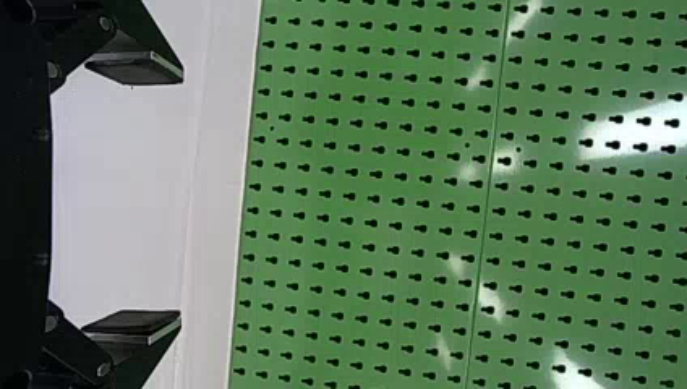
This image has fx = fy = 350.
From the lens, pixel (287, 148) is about 73.1 centimetres away.
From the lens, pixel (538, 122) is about 68.3 centimetres away.
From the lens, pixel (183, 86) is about 49.0 centimetres away.
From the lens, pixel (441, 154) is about 70.2 centimetres away.
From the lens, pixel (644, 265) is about 67.0 centimetres away.
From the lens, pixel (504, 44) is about 68.5 centimetres away.
